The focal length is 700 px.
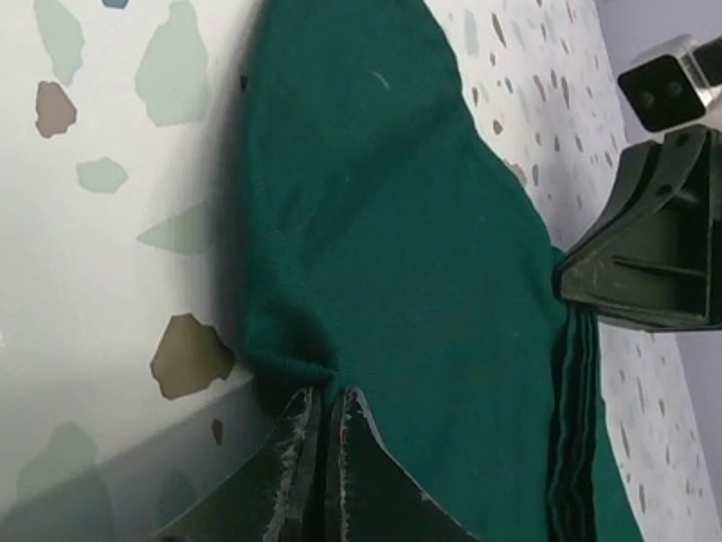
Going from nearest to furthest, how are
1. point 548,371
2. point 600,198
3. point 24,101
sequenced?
point 24,101 → point 548,371 → point 600,198

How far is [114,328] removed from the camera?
0.423 ft

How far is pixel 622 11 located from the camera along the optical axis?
0.664m

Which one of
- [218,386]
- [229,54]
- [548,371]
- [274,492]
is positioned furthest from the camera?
[548,371]

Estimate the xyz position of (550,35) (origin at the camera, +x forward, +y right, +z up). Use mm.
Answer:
(470, 127, 158)

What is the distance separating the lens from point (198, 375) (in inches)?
5.68

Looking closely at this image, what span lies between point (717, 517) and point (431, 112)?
2.096 ft

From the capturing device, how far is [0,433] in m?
0.107

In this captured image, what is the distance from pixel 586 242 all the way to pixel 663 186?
0.165 feet

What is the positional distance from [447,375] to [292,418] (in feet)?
0.378

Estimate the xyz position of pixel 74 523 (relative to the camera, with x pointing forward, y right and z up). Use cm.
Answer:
(11.5, -4.7, -4.1)

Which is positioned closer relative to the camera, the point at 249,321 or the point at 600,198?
the point at 249,321

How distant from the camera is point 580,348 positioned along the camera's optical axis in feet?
1.076

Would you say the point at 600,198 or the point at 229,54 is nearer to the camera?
the point at 229,54

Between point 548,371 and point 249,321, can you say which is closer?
point 249,321

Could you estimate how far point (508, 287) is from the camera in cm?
28.8

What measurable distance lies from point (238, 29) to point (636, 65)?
0.282 m

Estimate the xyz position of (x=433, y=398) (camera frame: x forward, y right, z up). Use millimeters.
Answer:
(219, 23, -40)

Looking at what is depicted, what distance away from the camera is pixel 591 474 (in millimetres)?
304

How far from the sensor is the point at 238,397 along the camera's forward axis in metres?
0.153

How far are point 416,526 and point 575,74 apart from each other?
49.4 centimetres

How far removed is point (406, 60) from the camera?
0.248 metres

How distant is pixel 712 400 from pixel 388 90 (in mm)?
615
